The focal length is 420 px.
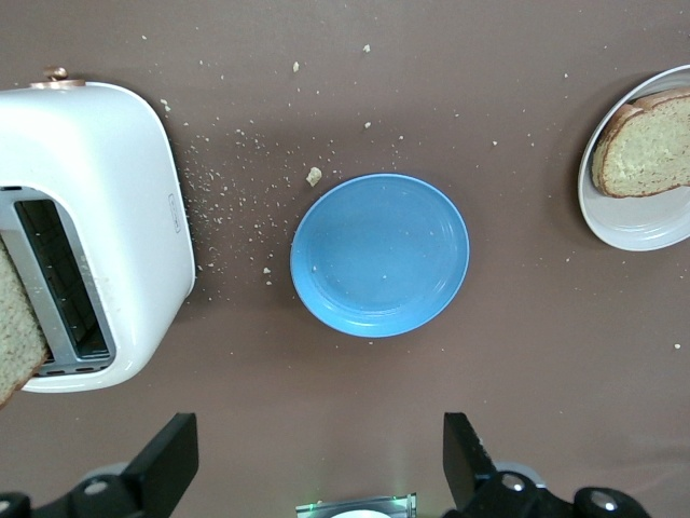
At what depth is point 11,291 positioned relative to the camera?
28.8 centimetres

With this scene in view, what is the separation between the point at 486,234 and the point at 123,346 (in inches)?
15.11

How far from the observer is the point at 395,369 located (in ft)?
1.832

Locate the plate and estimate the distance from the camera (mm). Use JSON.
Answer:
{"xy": [647, 220], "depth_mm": 483}

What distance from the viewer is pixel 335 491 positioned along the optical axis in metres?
0.653

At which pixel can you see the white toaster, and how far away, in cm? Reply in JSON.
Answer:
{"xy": [104, 216], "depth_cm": 28.1}

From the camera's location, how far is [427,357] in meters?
0.555

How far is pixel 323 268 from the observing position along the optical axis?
47.7 centimetres

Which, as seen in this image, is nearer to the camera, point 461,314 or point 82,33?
point 82,33

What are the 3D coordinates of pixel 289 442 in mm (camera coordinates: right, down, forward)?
(-85, 258, 600)

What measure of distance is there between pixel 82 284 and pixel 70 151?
0.126 meters

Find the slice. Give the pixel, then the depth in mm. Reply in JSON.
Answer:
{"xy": [647, 147], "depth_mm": 425}

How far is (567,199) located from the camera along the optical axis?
1.553 ft

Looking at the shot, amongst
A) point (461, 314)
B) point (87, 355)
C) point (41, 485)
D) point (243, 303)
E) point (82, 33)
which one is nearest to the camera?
point (87, 355)

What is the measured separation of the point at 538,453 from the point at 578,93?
53.3 centimetres

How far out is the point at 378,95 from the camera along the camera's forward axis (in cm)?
40.8

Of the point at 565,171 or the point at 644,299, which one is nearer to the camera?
the point at 565,171

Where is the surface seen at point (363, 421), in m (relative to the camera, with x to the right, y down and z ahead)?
(0.022, 0.225, 0.595)

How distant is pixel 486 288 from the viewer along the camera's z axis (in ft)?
1.690

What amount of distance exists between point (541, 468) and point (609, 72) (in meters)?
0.587
